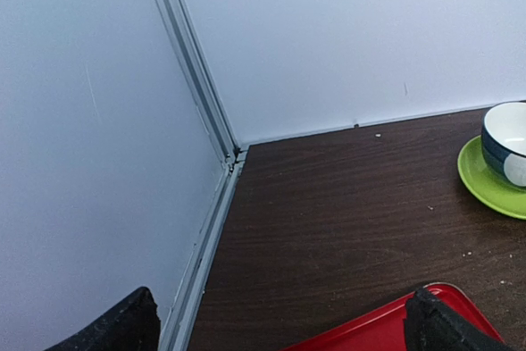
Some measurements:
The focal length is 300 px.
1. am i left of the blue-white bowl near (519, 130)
yep
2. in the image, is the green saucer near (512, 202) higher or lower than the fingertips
The green saucer near (512, 202) is higher in the image.
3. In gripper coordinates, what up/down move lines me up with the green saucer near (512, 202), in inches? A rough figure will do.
You'd move 2 inches down.
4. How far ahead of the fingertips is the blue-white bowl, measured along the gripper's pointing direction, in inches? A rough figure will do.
The blue-white bowl is 8 inches ahead.
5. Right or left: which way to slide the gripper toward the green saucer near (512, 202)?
Right, judging by the image.
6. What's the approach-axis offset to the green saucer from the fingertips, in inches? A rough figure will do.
It's 5 inches.
